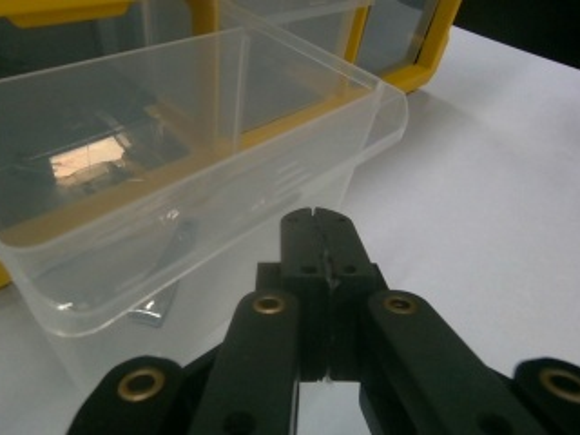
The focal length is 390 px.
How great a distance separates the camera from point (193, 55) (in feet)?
0.544

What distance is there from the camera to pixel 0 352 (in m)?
0.146

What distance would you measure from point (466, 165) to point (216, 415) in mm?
292

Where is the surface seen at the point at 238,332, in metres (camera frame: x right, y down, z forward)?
(-0.009, 0.019, 0.065)

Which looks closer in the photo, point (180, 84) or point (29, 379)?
point (29, 379)

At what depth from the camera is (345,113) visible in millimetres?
94

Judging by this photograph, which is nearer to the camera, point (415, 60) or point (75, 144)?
point (75, 144)

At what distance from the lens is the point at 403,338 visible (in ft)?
0.213

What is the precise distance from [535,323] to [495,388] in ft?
0.583

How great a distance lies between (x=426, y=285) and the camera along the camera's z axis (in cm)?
20.7

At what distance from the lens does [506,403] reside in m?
0.052

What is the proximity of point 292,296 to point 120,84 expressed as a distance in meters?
0.126

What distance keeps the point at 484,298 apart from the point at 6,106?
22.7cm

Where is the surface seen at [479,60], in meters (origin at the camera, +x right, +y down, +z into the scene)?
(0.219, -0.182, 0.463)

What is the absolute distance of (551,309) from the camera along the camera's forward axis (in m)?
0.210

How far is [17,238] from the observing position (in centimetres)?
16.1

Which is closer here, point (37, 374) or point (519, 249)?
point (37, 374)

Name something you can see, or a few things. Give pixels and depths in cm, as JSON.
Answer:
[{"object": "drawer", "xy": [162, 171], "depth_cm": 20.4}]
